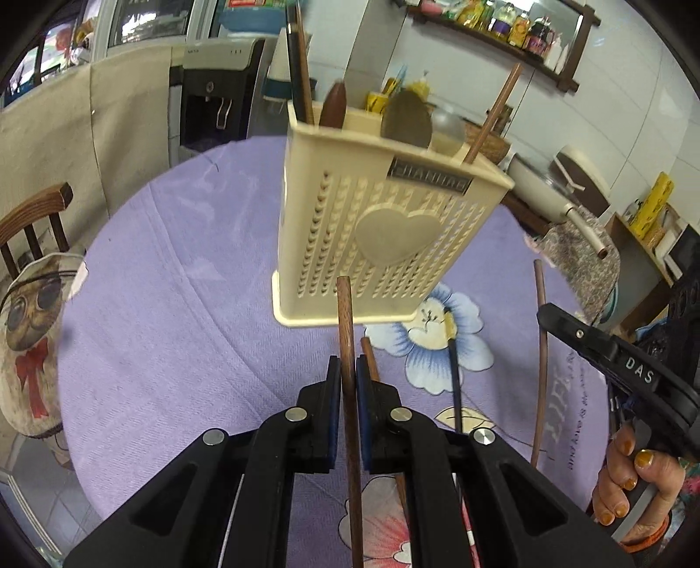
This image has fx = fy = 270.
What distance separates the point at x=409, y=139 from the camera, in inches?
I'd say 6.4 in.
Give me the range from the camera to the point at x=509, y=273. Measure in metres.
0.355 m or so.
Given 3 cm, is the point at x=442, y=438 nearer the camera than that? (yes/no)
no
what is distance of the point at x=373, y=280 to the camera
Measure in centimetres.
It's roughly 19.3 cm from the lens.
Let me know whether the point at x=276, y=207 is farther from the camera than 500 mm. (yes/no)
no
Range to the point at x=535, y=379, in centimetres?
The point at x=535, y=379 sits about 23.4 cm away.
